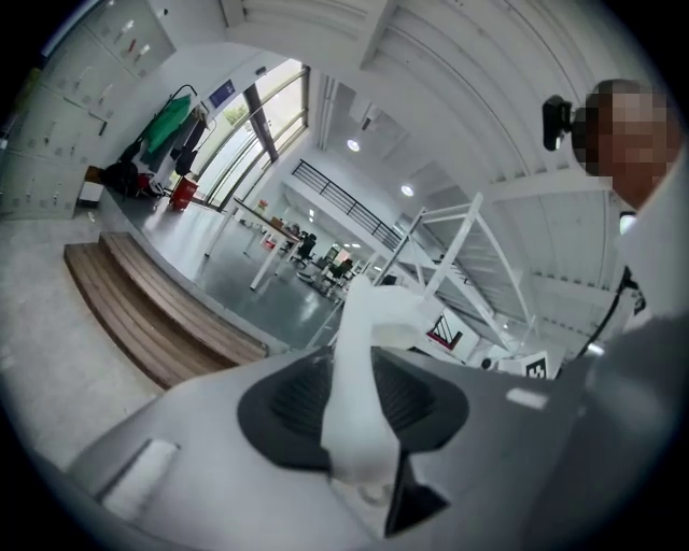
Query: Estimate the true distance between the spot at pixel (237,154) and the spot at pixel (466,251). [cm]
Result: 482.7 centimeters
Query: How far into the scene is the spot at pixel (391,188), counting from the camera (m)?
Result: 6.859 meters
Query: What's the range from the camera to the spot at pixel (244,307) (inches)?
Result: 49.3 inches
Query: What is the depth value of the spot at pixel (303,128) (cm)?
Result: 462.9 centimeters
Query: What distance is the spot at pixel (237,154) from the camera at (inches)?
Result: 117.2 inches
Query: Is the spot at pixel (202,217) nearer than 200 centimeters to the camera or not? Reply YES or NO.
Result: NO
